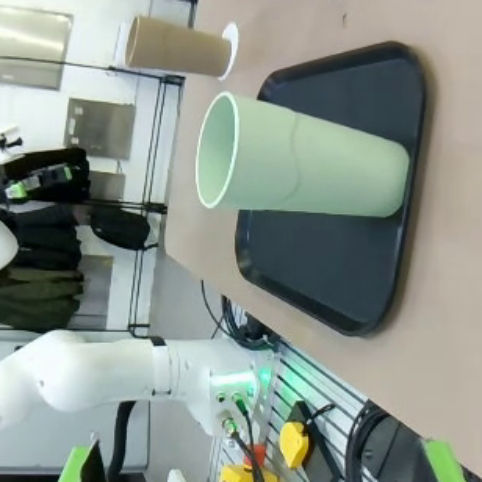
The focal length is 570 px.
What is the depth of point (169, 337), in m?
4.033
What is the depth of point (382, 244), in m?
0.480
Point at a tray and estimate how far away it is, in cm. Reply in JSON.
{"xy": [334, 265], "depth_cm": 55.2}
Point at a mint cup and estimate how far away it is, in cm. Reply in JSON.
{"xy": [268, 155], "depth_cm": 38.4}
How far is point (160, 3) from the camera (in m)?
3.938
